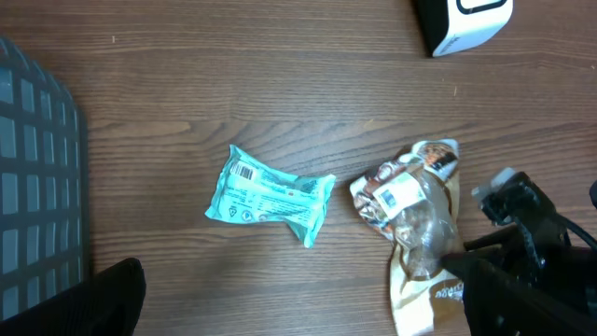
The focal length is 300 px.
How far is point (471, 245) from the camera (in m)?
0.345
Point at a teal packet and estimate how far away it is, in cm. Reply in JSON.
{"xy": [262, 195], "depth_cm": 32.7}
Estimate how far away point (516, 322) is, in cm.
6.8
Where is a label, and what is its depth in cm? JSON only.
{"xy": [398, 194], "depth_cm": 34.1}
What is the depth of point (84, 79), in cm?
33.7
